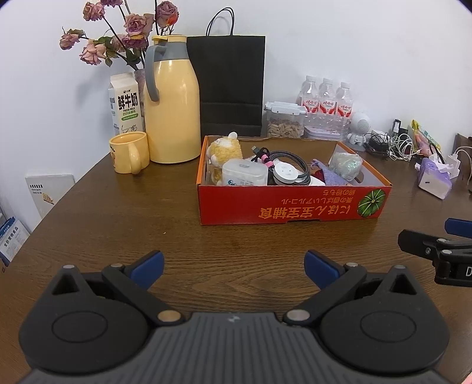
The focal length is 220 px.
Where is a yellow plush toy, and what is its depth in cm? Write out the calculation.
Location: (225, 148)
Edge pixels: (209, 162), (241, 155)
Span in pixels = √((241 - 209)² + (162 - 155)²) = 33 px
Real span ≈ 5.4 cm
Distance from the camera = focal length · real span / span in pixels = 220 · 5.4 / 33 = 36.0 cm
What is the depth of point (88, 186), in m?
0.426
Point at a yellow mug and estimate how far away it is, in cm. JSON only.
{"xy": [128, 148], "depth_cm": 43.3}
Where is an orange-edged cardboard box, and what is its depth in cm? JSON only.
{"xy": [232, 204], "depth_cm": 31.0}
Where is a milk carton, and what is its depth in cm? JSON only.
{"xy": [123, 92], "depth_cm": 49.3}
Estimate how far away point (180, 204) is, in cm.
37.8
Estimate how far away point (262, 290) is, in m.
0.238
